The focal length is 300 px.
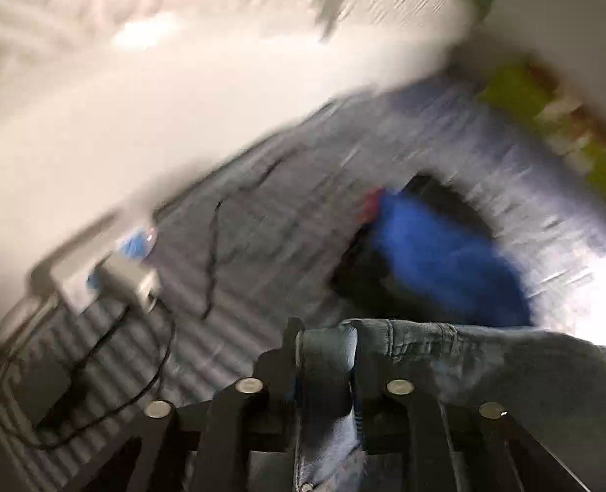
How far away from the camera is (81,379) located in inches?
8.67

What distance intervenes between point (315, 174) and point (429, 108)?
0.586m

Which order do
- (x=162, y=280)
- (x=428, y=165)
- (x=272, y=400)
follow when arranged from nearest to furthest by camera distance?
(x=272, y=400) → (x=162, y=280) → (x=428, y=165)

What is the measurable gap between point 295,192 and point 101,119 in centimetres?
29.2

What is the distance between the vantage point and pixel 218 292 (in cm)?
31.8

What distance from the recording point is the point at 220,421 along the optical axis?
5.8 centimetres

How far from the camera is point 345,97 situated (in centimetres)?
63.2

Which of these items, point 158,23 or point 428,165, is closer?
point 158,23

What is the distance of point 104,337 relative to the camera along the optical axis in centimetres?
25.3

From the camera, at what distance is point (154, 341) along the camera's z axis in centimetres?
26.4

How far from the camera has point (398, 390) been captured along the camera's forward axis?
6.9 centimetres

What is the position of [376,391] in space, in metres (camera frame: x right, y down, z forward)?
(0.019, 0.038, 0.071)

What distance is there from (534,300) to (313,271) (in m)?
0.382

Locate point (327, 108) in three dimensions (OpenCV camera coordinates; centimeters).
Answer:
(4.9, -29.0, 59.5)

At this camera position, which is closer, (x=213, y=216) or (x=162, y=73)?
(x=162, y=73)

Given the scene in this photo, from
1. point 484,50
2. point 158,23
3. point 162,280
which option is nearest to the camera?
point 158,23

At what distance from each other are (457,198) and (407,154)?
0.196 metres

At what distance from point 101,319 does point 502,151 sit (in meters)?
1.015

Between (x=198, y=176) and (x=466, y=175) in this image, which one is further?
(x=466, y=175)

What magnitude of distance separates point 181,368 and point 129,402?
0.065 metres

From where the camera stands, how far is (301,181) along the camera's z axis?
46.8cm

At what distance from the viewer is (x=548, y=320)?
0.377 meters

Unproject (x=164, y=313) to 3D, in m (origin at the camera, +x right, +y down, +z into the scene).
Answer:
(-0.144, 0.069, 0.286)
